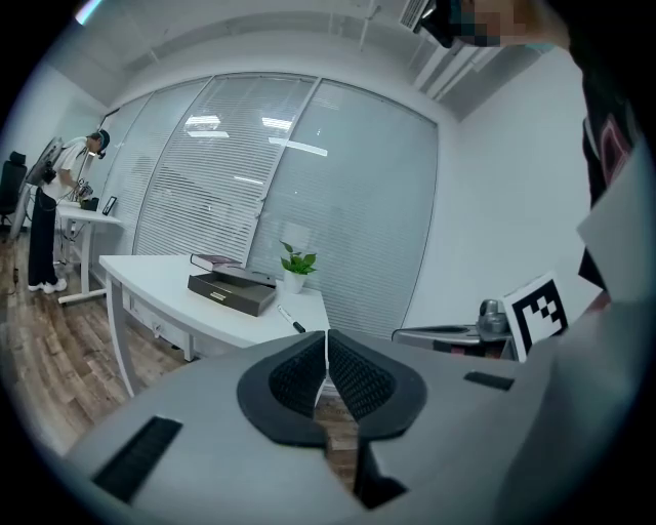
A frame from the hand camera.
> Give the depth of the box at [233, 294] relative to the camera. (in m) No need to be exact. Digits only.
0.37
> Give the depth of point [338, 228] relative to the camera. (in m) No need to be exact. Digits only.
0.90
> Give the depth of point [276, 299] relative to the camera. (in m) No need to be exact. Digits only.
0.54
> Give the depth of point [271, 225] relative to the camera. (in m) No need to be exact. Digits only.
0.85
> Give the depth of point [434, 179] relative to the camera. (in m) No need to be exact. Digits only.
0.96
